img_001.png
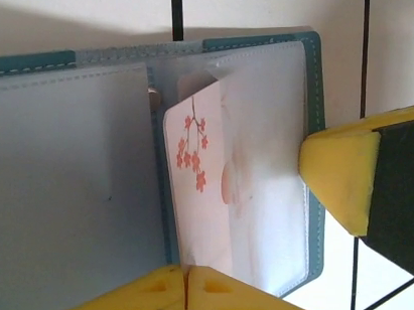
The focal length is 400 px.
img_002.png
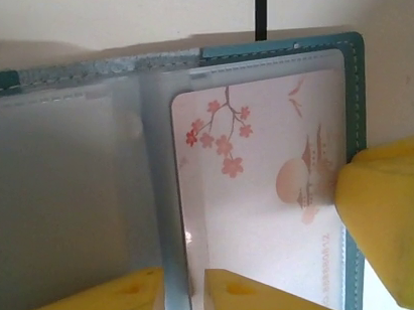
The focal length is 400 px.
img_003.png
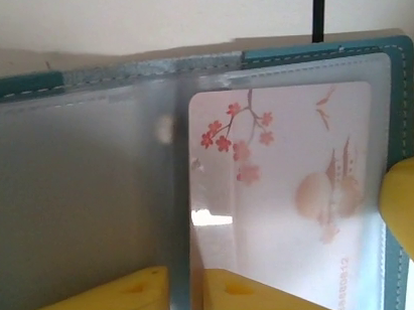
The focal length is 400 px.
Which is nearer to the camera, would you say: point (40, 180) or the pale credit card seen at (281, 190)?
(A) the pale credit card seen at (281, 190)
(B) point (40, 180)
B

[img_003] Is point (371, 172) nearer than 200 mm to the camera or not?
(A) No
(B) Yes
B

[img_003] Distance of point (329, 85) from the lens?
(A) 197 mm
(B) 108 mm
B

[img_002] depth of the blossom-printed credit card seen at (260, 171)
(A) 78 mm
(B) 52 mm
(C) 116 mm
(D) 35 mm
C

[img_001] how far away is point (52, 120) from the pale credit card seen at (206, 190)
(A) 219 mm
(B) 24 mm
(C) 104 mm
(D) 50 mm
D

